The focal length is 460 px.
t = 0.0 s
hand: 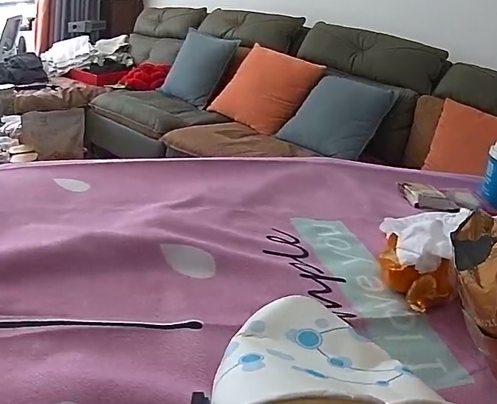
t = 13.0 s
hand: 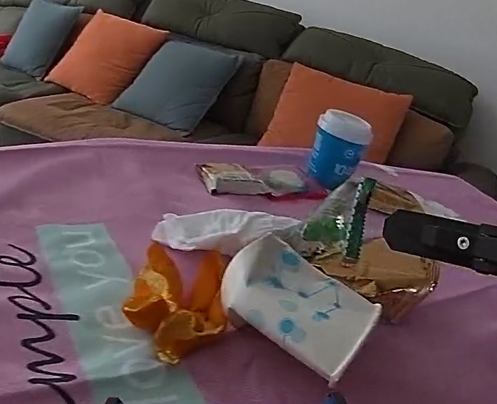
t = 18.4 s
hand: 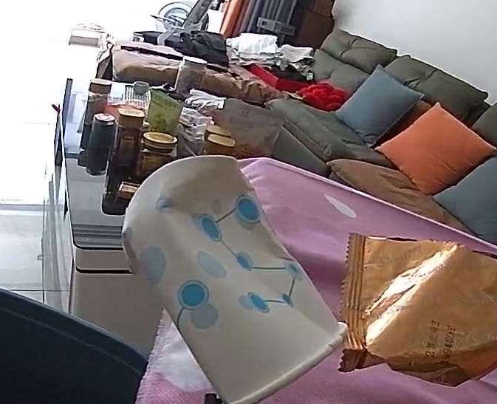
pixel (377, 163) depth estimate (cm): 185
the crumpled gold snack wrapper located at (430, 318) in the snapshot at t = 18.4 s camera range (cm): 19
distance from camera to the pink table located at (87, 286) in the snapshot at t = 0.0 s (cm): 23
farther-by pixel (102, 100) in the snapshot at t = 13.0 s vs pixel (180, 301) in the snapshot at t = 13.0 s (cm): 144
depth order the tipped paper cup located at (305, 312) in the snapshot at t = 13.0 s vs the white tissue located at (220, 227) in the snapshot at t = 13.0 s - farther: white tissue
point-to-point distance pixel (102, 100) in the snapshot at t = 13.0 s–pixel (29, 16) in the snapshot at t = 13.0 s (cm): 76
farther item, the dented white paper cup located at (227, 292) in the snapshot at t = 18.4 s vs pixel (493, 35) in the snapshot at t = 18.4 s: pixel (493, 35) in the snapshot at t = 18.4 s
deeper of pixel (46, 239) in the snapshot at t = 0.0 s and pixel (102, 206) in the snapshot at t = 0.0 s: pixel (102, 206) in the snapshot at t = 0.0 s
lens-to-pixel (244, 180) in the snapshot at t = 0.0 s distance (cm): 40
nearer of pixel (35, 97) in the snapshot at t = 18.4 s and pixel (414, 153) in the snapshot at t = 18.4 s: pixel (414, 153) in the snapshot at t = 18.4 s
